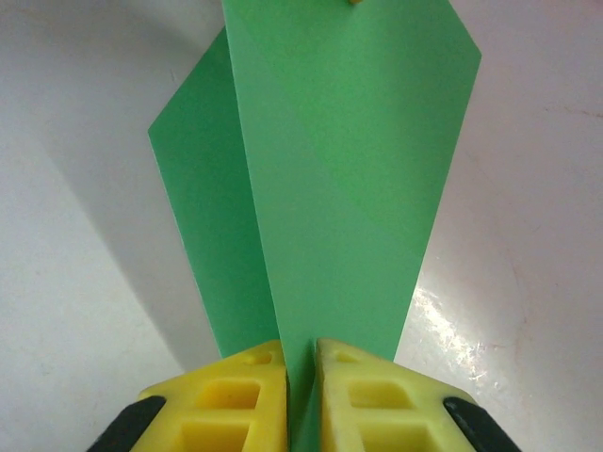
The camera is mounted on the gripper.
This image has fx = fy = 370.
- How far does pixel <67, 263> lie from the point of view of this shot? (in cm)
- around 10.1 cm
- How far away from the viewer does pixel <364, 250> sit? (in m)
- around 0.119 m
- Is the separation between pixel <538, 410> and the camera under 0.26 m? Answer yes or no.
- yes
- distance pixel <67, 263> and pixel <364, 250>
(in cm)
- around 8.6 cm
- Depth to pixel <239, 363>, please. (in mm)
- around 77 mm
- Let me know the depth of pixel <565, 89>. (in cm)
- around 16.9 cm
